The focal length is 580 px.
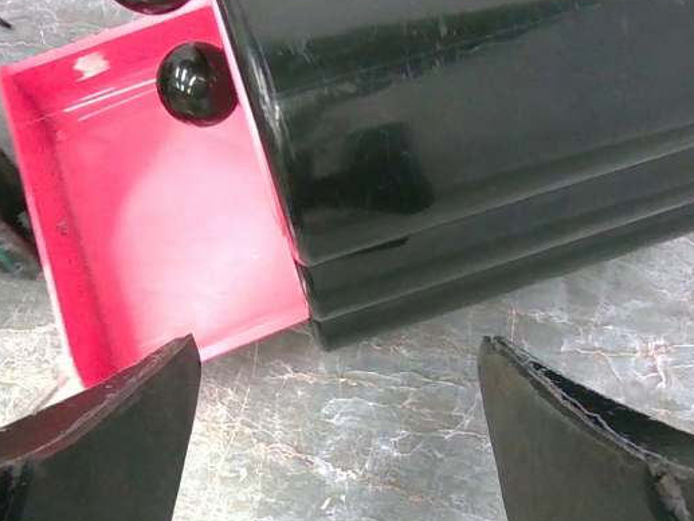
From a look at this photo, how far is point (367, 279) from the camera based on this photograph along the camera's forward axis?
0.183m

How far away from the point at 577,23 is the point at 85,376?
0.728 ft

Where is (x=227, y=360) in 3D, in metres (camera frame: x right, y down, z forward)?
(-0.057, 0.048, 0.276)

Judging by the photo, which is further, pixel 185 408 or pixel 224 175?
pixel 224 175

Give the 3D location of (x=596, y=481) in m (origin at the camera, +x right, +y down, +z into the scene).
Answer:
(0.035, 0.031, 0.080)

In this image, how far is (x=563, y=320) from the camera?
28.2 centimetres

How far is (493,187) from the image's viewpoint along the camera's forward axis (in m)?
0.148

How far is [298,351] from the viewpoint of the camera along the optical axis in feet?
0.911

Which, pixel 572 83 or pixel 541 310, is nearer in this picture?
pixel 572 83

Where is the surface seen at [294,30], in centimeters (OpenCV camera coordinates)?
(-1.1, -4.8, 12.4)

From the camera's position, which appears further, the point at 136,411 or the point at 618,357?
the point at 618,357

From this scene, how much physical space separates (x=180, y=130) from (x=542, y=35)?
8.63 inches

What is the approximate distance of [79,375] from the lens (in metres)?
0.239

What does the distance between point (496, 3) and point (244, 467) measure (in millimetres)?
214

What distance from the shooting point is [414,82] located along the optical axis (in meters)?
0.129

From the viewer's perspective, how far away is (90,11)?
0.345 metres

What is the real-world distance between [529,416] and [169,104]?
17.0 centimetres

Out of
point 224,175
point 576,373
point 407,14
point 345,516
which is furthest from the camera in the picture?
point 224,175

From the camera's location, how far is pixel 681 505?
0.060m

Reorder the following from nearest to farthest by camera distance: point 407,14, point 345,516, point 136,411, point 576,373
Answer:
point 136,411
point 407,14
point 345,516
point 576,373

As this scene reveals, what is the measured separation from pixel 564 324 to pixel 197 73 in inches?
7.89

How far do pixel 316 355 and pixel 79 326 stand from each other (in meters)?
0.108

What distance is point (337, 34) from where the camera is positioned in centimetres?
12.4
